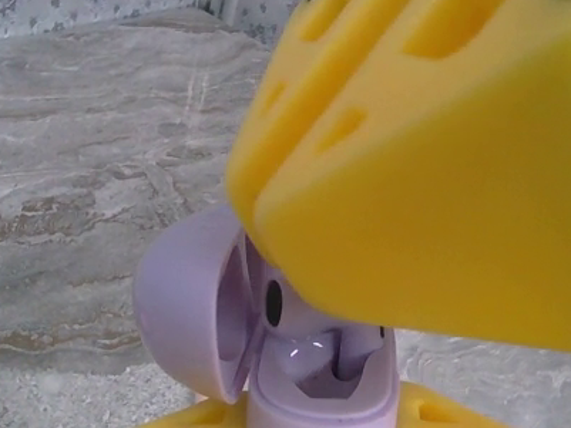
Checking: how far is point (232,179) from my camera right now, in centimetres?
In camera coordinates, point (232,179) has a depth of 7 cm.
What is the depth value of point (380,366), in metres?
Looking through the camera, point (380,366) is about 0.07 m away.
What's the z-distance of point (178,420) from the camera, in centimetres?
From where the picture was taken, point (178,420) is about 8 cm away.
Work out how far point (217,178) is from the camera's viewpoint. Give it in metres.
The distance from the camera to point (217,178) is 0.47 m.
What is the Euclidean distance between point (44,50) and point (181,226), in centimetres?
Point (181,226) lies at a distance from point (44,50) of about 55 cm.
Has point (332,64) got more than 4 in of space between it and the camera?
no
